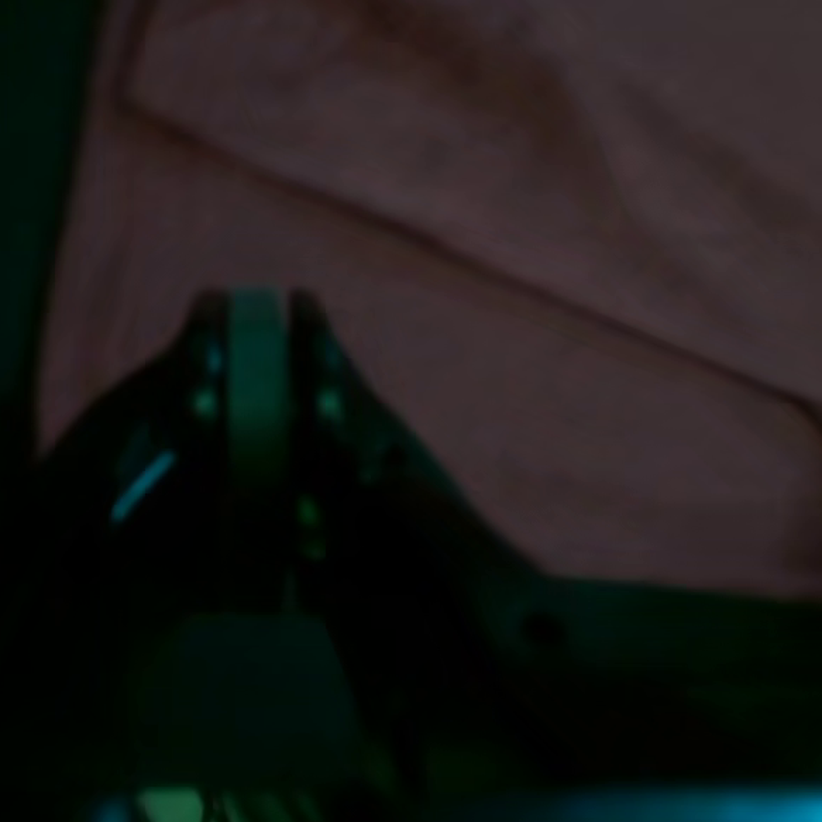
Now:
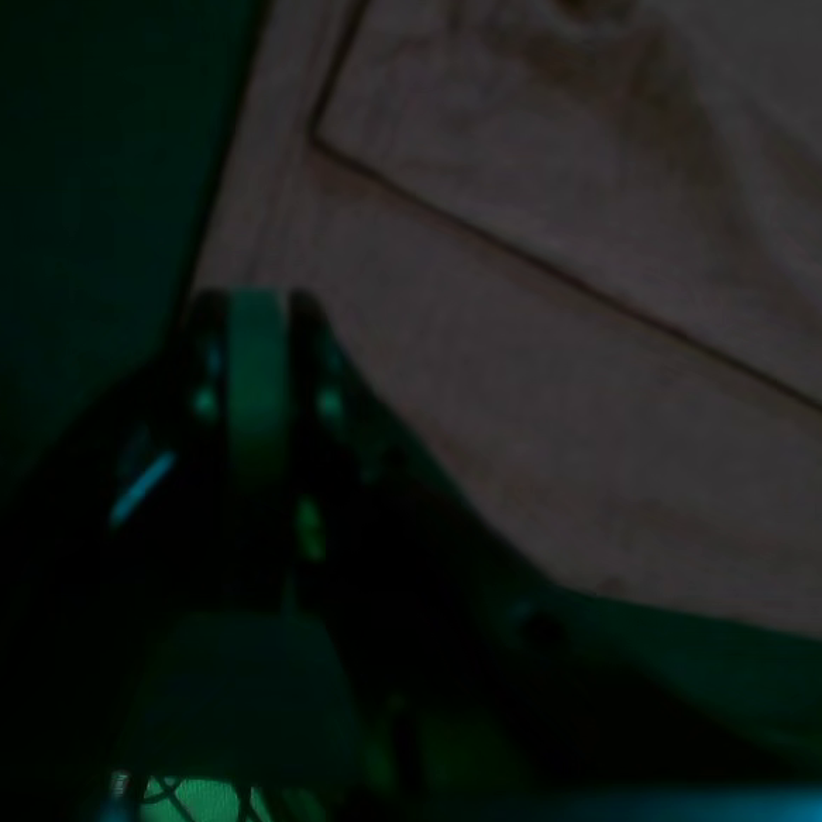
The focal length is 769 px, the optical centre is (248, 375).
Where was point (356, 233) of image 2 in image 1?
[177, 205]
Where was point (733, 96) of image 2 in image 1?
[580, 41]
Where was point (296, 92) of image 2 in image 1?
[96, 57]
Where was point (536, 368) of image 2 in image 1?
[391, 337]
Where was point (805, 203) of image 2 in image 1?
[666, 148]
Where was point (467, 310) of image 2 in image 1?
[309, 281]
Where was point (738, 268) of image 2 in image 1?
[600, 219]
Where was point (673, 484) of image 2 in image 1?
[551, 448]
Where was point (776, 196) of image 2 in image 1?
[634, 143]
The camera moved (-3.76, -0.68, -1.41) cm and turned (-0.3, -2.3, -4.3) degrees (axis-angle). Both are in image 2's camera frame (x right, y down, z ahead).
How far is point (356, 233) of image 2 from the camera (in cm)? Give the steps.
Same point in image 1: (177, 205)
Lens distortion: small
Corrected for the turn = (177, 205) rotated by (0.3, 2.3, 4.3) degrees = (221, 198)
Disparity in x = 221 − 356 = -135 px
Pixels from centre = 221 − 248 = -27 px
Depth = (focal length × move right − pixels from centre × move ahead) ÷ disparity = (769 × (-3.76) − (-27) × (-1.41)) ÷ (-135) = (-2891.44 − 38.07) ÷ (-135) = -2929.51 ÷ (-135) = 21.7 cm
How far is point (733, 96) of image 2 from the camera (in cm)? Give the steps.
Same point in image 1: (580, 41)
Lens distortion: small
Corrected for the turn = (580, 41) rotated by (0.3, 2.3, 4.3) degrees = (643, 57)
Disparity in x = 643 − 733 = -90 px
Pixels from centre = 643 − 248 = 395 px
Depth = (focal length × move right − pixels from centre × move ahead) ÷ disparity = (769 × (-3.76) − 395 × (-1.41)) ÷ (-90) = (-2891.44 − (-556.95)) ÷ (-90) = -2334.49 ÷ (-90) = 25.9 cm
